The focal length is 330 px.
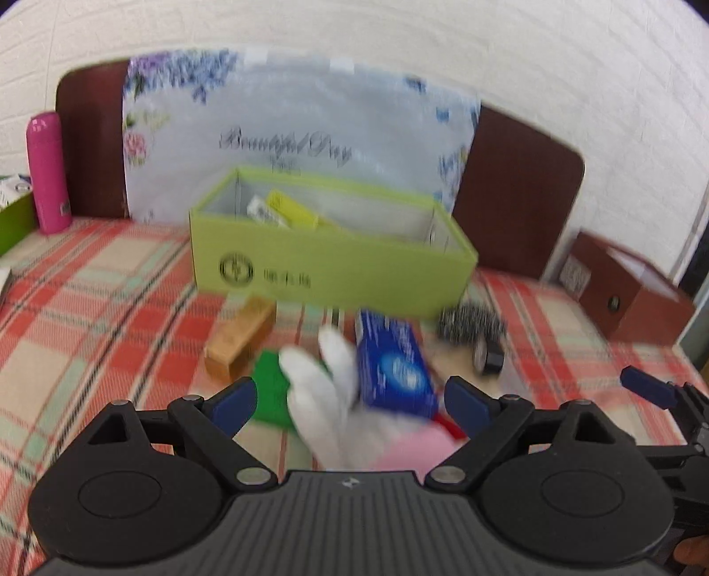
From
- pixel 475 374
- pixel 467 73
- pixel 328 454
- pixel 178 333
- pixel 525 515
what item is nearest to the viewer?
pixel 525 515

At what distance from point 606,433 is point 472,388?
0.199ft

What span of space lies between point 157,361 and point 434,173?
1.284 feet

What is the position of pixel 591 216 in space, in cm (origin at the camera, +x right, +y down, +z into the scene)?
(44.2, -15.3, 46.8)

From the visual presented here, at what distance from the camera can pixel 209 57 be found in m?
0.303

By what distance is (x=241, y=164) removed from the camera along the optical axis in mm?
392

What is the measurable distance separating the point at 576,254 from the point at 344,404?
498mm

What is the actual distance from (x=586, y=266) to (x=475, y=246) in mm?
211

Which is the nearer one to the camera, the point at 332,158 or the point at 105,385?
the point at 105,385

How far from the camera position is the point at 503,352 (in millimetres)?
290

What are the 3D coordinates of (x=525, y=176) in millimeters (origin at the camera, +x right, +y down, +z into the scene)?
(258, -181, 409)

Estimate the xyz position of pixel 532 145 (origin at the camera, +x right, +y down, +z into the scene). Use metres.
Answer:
(0.262, -0.222, 0.382)

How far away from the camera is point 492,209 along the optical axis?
441mm

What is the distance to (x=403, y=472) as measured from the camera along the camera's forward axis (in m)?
0.061

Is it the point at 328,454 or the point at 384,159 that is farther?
the point at 384,159

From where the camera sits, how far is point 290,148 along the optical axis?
0.384 m

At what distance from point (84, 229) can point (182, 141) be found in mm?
211

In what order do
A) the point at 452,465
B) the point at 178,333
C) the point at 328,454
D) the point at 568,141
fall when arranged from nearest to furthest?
the point at 452,465 → the point at 328,454 → the point at 178,333 → the point at 568,141

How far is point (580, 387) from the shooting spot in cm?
31.4

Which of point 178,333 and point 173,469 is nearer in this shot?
point 173,469

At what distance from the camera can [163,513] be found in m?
0.043

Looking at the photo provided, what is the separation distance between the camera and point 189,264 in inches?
13.88

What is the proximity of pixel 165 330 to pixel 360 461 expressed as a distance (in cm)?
20.4
